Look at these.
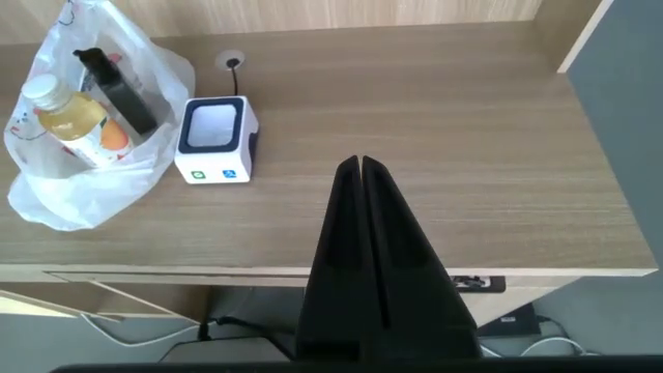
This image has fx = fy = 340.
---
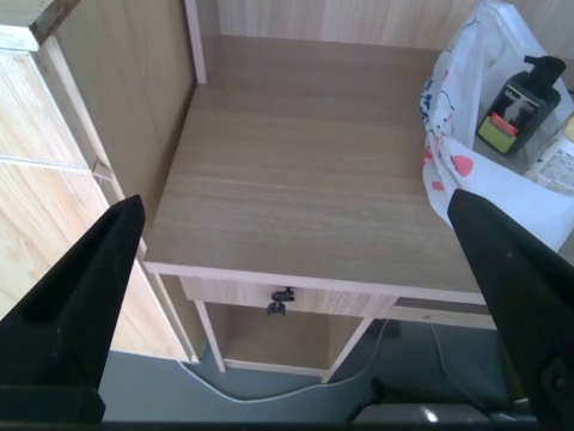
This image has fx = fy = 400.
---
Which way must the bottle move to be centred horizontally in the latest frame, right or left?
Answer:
left
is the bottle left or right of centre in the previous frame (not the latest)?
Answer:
left
